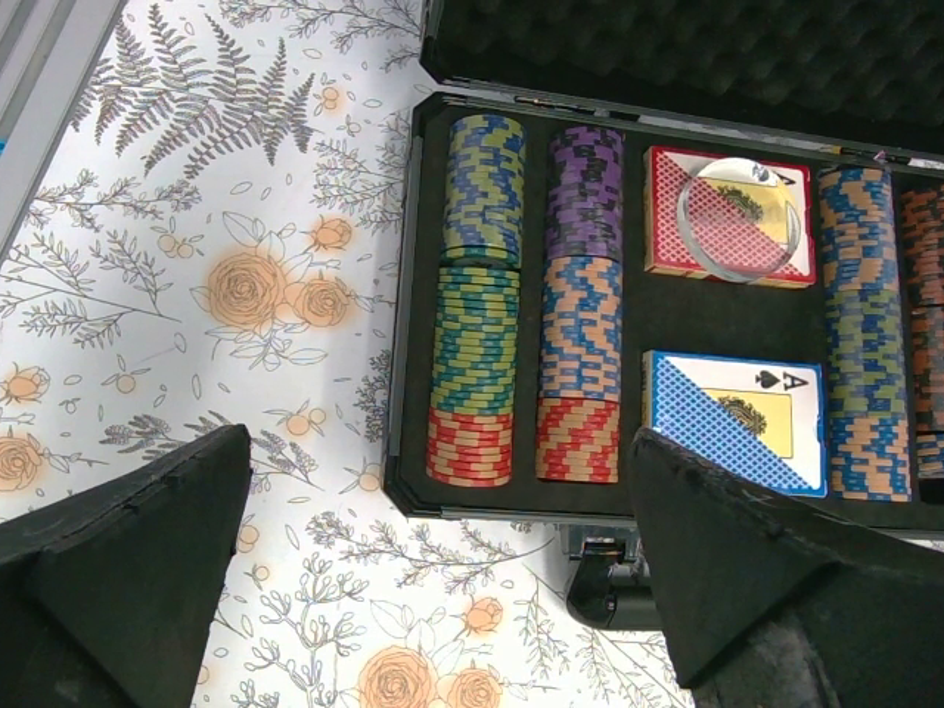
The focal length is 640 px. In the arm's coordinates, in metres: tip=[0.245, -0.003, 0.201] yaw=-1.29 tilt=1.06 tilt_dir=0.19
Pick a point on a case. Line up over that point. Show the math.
Case: at (856, 77)
Where the gripper would land: (387, 458)
Gap right in the image ≈ 0.237 m
Gap up in the image ≈ 0.196 m
Image right, in the arm's axes = (cos(yaw), sin(yaw)) = (cos(-1.29), sin(-1.29)) = (0.277, -0.961)
Image up, in the arm's axes = (-sin(yaw), cos(yaw)) = (0.961, 0.277)
Move = gap right · image right + gap up · image up = 0.237 · (0.277, -0.961) + 0.196 · (0.961, 0.277) = (0.254, -0.173) m
New position = tip + move = (0.245, -0.003) + (0.254, -0.173) = (0.499, -0.176) m
Length of the move = √(0.254² + (-0.173)²) = 0.307 m
Lined up before moving (within 0.02 m)? 0.307 ≥ 0.02, so no
